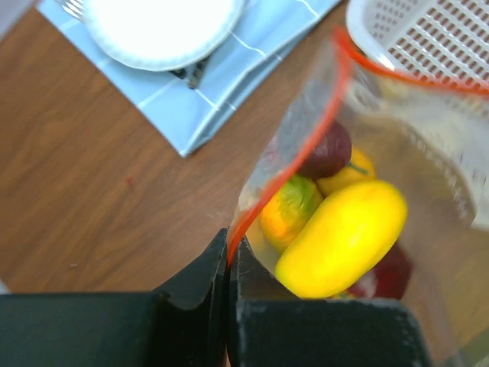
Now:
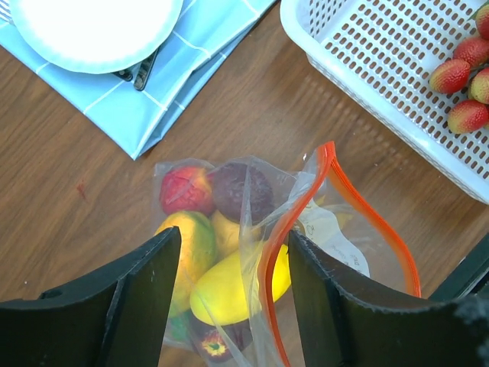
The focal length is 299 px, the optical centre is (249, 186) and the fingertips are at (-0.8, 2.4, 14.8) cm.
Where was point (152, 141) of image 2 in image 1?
[201, 140]
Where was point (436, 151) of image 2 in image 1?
out of view
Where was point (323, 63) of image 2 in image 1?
[384, 66]
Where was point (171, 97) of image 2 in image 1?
[223, 97]
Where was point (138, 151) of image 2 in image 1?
[187, 149]
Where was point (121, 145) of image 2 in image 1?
[171, 142]
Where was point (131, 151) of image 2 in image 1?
[180, 148]
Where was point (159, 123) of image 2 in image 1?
[209, 122]
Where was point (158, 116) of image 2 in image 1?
[209, 115]
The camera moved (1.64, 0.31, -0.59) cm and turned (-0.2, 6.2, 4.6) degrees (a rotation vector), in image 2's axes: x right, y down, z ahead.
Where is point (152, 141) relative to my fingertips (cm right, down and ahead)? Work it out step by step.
In image 1: (201, 140)
Lens distortion: small, but the shift is too small to rely on once the turn is undone
Depth ≈ 36.4 cm
Right of the camera = (x - centre x) × depth / focal length = (152 - 249) × 36.4 / 299 = -11.8 cm
Down from the camera = (y - centre y) × depth / focal length = (141 - 186) × 36.4 / 299 = -5.5 cm
Offset = (right, down, depth) - fingertips = (-11.8, -5.5, 36.4) - (-0.8, 2.4, 14.8) = (-11.0, -7.9, 21.6) cm
If I closed now, would that point be between the fingertips? no
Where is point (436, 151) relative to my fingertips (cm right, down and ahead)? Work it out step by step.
In image 1: out of view, so can't triangulate
Depth ≈ 26.2 cm
Right of the camera ≈ 16.6 cm
Down from the camera ≈ -3.1 cm
Offset = (right, down, depth) - fingertips = (16.6, -3.1, 26.2) - (-0.8, 2.4, 14.8) = (17.4, -5.5, 11.4) cm
If I closed now, would that point be between the fingertips? no
